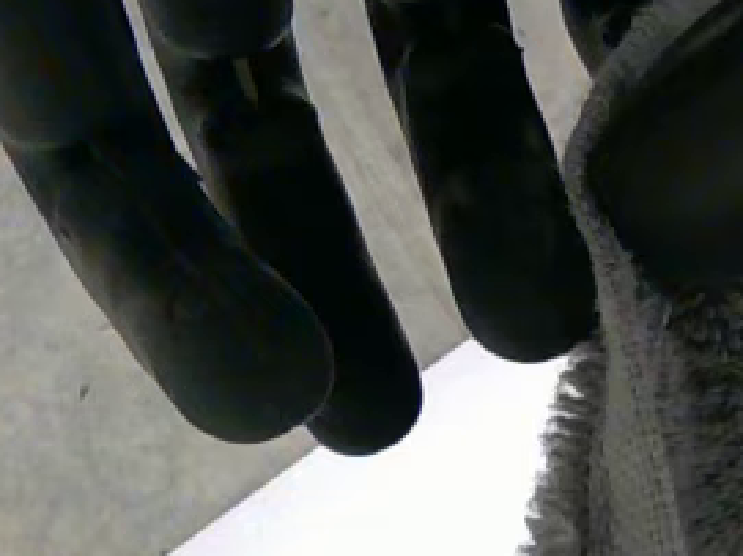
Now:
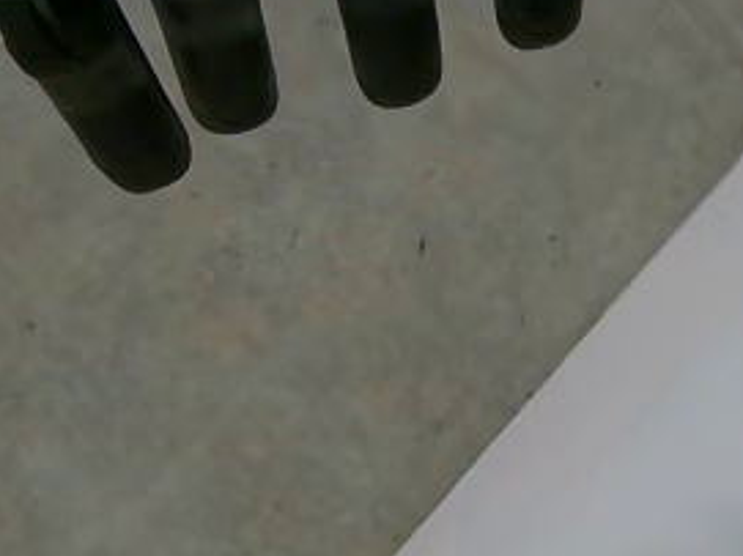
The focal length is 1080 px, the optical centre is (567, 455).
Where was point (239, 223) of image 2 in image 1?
out of view
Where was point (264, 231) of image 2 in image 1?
out of view
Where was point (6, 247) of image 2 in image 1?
out of view
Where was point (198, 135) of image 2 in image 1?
out of view
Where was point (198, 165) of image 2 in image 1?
out of view
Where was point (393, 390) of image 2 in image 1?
[19, 522]
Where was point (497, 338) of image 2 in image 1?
[143, 491]
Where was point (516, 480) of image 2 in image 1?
out of view
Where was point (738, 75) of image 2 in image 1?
[432, 299]
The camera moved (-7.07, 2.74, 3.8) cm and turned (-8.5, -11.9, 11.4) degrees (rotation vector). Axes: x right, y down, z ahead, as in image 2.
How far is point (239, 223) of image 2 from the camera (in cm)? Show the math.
Match in image 1: out of view, so can't triangulate
Estimated depth ≈ 54.6 cm
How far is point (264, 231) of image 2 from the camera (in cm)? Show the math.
Match in image 1: out of view, so can't triangulate
Estimated depth ≈ 55.1 cm
